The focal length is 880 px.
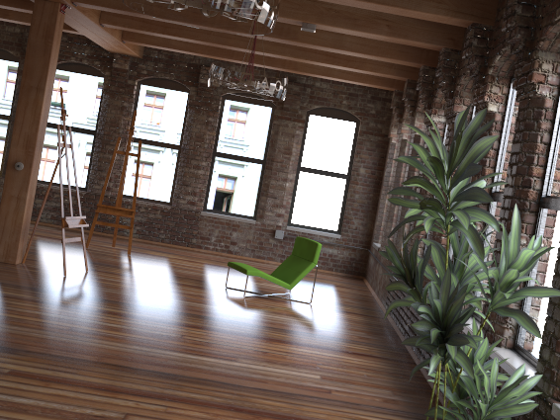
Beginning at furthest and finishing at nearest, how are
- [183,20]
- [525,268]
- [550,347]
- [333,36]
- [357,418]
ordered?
[333,36], [357,418], [183,20], [550,347], [525,268]

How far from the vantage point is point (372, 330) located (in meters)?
9.91

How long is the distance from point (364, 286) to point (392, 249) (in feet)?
31.9

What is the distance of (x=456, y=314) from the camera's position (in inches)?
169

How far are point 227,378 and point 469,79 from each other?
383 cm

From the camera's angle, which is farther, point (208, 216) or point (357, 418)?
point (208, 216)

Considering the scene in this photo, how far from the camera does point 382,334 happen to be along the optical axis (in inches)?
384

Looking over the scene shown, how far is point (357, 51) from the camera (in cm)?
1022

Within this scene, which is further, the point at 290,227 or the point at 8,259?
the point at 290,227

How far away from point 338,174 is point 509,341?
9.60 m

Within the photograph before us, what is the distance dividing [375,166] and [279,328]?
258 inches

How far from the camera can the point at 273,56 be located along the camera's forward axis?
11951mm

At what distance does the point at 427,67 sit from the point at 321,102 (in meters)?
4.92

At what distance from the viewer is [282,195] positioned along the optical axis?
1515 centimetres

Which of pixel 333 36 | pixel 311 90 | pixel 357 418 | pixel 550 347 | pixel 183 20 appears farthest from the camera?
pixel 311 90

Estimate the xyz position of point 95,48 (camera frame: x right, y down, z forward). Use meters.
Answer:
(-3.12, -2.74, 15.06)

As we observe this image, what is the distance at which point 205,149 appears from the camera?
1514 cm

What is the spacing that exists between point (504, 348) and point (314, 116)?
985 cm

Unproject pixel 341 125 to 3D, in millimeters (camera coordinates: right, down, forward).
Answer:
(1083, -1488, 15264)

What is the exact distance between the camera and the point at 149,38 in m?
13.2

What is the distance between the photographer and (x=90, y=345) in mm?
6994

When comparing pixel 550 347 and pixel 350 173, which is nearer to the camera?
pixel 550 347

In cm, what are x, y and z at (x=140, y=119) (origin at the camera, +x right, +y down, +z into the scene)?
(-241, -158, 1533)
